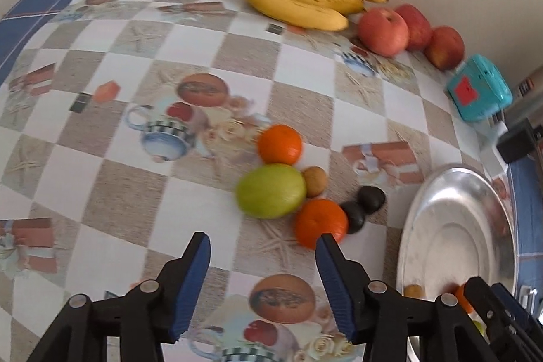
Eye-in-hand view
Input: What width must the gripper clear to close on the green fruit at [273, 190]? In centimetres, please.
Output: 4.9
Input: Next: the steel bowl or the green fruit at [273, 190], which is closer to the camera?
Output: green fruit
Input: Distance between the green fruit at [273, 190] and the steel bowl at [458, 231] please
In centimetres, please.
Output: 23.2
